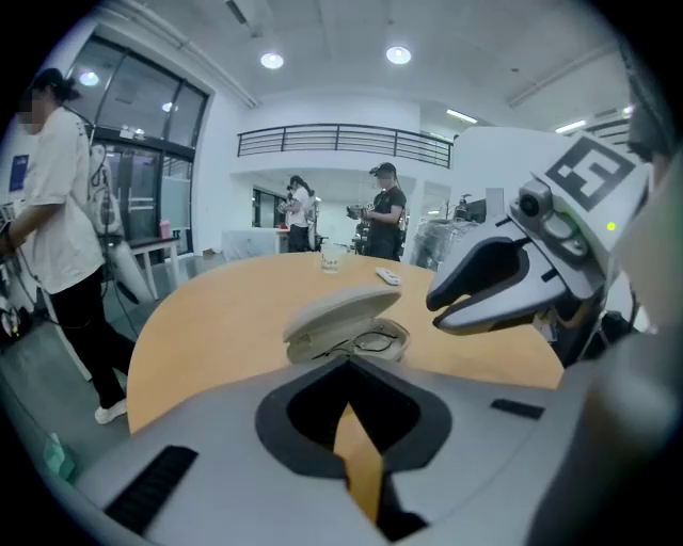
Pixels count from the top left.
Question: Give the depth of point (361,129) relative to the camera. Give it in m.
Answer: 3.06 m

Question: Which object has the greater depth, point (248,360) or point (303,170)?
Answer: Point (303,170)

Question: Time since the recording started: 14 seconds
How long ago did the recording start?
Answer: The recording started 14 seconds ago.

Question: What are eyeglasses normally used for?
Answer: They are normally worn to help a person see more clearly.

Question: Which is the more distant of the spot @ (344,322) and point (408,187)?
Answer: Point (408,187)

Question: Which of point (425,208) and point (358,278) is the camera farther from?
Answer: Point (425,208)

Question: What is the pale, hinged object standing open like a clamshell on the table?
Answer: It is a glasses case.

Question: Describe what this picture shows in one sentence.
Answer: A robot's grippers are at a round wooden table holding an open case with glasses inside, while several people stand or walk in a bright white room behind it.

